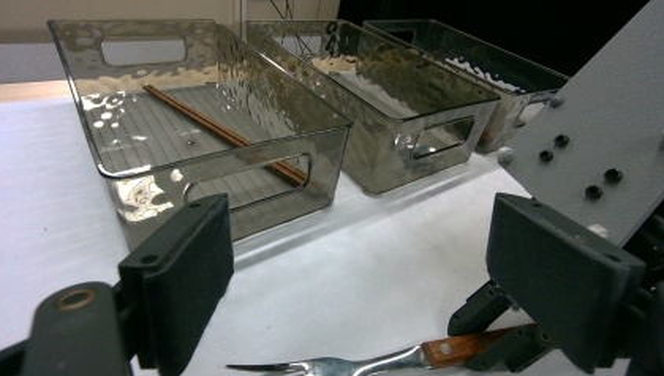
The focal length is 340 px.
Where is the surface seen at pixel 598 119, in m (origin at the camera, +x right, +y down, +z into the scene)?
(0.095, -0.024, 0.121)

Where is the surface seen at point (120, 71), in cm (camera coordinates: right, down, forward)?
(-22.6, -12.4, 36.5)

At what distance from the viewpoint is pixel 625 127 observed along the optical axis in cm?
11.4

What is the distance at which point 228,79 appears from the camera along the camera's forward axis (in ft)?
1.302

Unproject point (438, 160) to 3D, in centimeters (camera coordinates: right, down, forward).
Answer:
(10.3, -2.7, 33.2)

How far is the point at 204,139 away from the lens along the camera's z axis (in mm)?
327

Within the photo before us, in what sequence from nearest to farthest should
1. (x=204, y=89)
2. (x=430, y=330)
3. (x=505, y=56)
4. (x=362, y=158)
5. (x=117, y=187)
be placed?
(x=117, y=187)
(x=430, y=330)
(x=362, y=158)
(x=204, y=89)
(x=505, y=56)

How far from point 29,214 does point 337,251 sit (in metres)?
0.210

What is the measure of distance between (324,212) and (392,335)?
11.0cm

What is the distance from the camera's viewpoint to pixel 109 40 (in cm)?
34.4

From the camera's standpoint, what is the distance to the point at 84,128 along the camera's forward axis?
0.607 feet

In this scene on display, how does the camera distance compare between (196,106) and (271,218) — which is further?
(196,106)

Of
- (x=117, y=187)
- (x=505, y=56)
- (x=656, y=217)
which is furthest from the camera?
(x=505, y=56)

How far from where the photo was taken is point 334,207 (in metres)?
0.283

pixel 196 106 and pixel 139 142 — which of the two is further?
pixel 196 106

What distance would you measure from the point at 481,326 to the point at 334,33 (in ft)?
1.402

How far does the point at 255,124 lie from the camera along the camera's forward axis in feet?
1.199

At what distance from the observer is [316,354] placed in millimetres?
187

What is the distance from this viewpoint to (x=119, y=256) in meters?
0.214

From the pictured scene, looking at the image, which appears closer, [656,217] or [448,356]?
[656,217]

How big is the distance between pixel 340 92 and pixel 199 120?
149 mm

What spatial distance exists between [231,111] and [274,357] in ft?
0.909

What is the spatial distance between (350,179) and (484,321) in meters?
0.165
